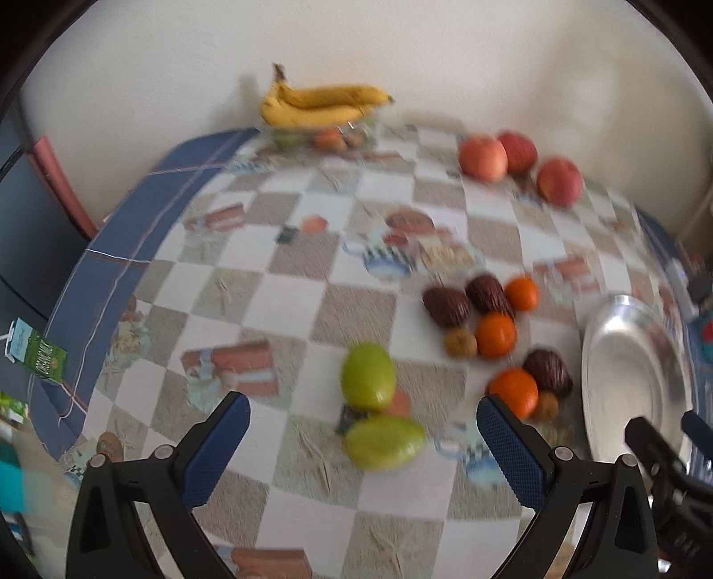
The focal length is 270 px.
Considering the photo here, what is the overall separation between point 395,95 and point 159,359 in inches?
20.03

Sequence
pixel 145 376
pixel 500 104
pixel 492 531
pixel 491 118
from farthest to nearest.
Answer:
pixel 491 118 > pixel 500 104 > pixel 145 376 > pixel 492 531

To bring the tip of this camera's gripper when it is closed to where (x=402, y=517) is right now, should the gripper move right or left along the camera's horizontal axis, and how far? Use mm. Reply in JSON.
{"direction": "right", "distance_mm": 29}

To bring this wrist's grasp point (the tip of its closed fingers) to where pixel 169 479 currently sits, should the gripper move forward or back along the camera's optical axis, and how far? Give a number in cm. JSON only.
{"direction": "back", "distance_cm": 8.1}

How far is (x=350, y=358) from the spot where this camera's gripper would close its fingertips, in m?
0.048

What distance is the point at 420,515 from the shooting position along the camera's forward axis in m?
0.148

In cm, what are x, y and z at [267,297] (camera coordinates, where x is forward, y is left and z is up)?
(23.6, 8.4, 1.4)

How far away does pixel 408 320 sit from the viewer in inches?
8.75

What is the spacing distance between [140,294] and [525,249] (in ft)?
1.442

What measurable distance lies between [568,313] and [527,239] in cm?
9.5

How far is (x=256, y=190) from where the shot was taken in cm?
31.2

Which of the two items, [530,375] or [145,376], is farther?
[145,376]

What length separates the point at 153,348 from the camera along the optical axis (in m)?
0.212

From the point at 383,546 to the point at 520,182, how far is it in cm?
46.1

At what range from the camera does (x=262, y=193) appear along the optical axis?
1.010ft

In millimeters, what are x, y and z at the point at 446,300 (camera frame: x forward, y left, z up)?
(200, -64, 9)

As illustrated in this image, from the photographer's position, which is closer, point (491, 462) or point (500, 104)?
point (491, 462)

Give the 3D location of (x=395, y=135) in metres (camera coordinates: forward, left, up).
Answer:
(0.386, -0.058, 0.297)

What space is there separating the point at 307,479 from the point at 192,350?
0.148 meters

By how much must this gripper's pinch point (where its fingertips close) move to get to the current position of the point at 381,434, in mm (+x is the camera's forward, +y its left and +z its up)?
(23, -12, -38)

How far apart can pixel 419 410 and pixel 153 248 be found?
14.39 inches

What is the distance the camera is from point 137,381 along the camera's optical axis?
0.195 meters

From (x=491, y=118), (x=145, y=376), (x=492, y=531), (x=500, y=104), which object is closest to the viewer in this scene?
(x=492, y=531)

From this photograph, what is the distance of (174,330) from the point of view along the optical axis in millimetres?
221

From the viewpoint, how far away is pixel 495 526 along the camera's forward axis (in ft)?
0.450

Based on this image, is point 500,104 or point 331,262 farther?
point 500,104

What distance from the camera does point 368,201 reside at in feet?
0.952
